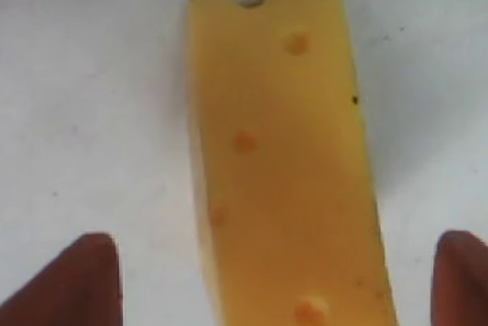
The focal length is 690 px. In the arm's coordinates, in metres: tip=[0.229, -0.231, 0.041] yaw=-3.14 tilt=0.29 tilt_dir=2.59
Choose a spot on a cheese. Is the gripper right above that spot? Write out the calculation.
Cheese: at (294, 263)
Going straight down, the gripper lands at: (278, 286)
Error right in the image ≈ 0.003 m
Error up in the image ≈ 0.002 m
Image right, in the arm's axes = (cos(yaw), sin(yaw)) = (cos(-3.14), sin(-3.14)) = (-1.000, -0.002)
Image up, in the arm's axes = (-sin(yaw), cos(yaw)) = (0.002, -1.000)
Move = error right × image right + error up × image up = 0.003 × (-1.000, -0.002) + 0.002 × (0.002, -1.000) = (-0.003, -0.002) m
Goal = tip + move = (0.229, -0.231) + (-0.003, -0.002) = (0.226, -0.233) m
Distance to move = √((-0.003)² + (-0.002)²) = 0.004 m
Lined up (within 0.02 m)? 0.004 < 0.02, so yes
